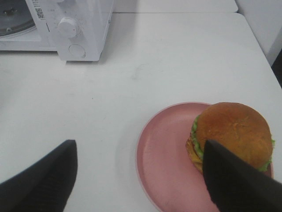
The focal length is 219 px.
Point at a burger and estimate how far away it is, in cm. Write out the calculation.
Location: (233, 134)
Edge pixels: (189, 137), (271, 136)
Span in pixels = √((271 − 189)² + (137 − 136)²) = 82 px
Actual span ≈ 11.1 cm
Depth = focal length × actual span / span in pixels = 219 × 11.1 / 82 = 29.6 cm
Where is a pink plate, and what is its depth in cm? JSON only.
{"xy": [165, 159], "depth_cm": 36.7}
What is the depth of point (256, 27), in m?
0.60
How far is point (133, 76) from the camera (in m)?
0.51
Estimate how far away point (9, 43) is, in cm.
52.4
